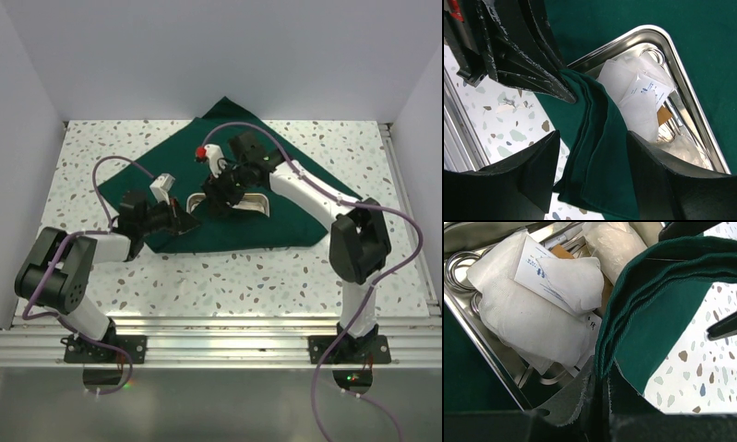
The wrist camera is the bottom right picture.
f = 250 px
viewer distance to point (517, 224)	7.8 in
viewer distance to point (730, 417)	1.3 in
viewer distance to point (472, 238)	7.1 in
